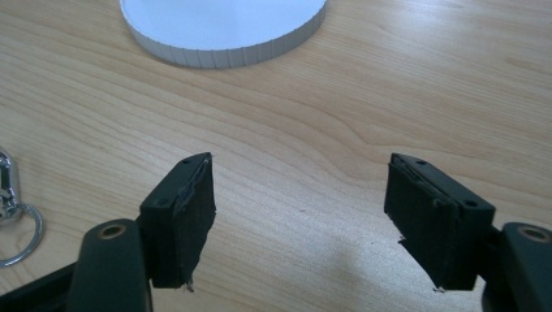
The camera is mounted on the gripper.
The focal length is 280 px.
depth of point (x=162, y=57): 20.4 cm
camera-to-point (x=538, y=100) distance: 17.8 cm
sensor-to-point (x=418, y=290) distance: 12.6 cm
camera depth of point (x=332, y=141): 16.6 cm
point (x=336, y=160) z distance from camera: 16.0 cm
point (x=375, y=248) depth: 13.5 cm
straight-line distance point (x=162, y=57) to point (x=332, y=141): 13.6 cm
